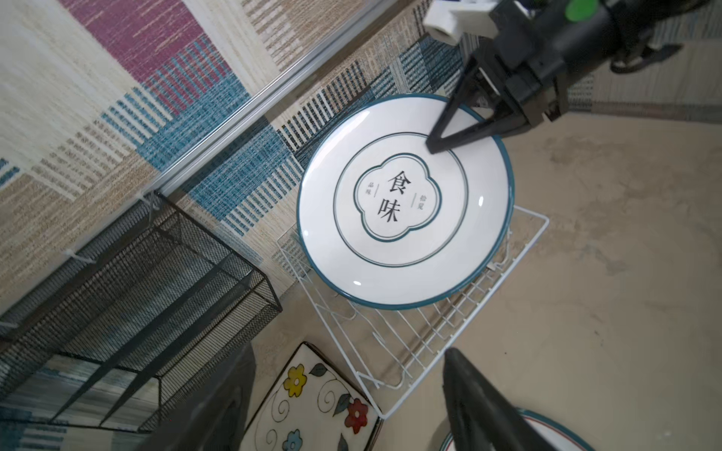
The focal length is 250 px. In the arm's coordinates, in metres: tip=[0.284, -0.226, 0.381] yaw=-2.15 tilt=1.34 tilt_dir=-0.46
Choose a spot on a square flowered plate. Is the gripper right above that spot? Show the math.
Square flowered plate: pixel (312, 398)
Spot straight below the gripper: below the picture
Error right in the picture ~ -0.243 m
Error up in the picture ~ 0.097 m
Picture right, in the arm's axes = (cos(yaw), sin(yaw)) = (cos(-2.15), sin(-2.15)) = (-0.547, -0.837)
Picture up, in the arm's axes = (-sin(yaw), cos(yaw)) = (0.837, -0.547)
Move = error right * picture right + error up * picture up = -0.243 * (-0.547, -0.837) + 0.097 * (0.837, -0.547) = (0.214, 0.150) m
New position = tip + move = (0.284, -0.226) + (0.214, 0.150) = (0.498, -0.076) m
Length of the move = sqrt(0.214**2 + 0.150**2) = 0.261 m
Lined up (within 0.02 m)? 0.261 >= 0.02, so no
